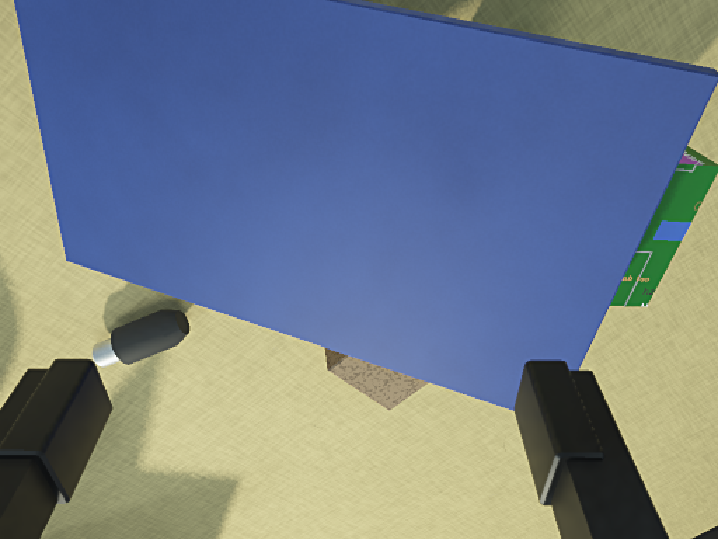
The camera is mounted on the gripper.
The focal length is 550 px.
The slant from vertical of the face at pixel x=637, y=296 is 90°.
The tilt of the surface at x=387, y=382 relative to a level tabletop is 0°.
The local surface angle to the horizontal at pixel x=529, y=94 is 26°.
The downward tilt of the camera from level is 55°.
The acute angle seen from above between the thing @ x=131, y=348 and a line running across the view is 21°.
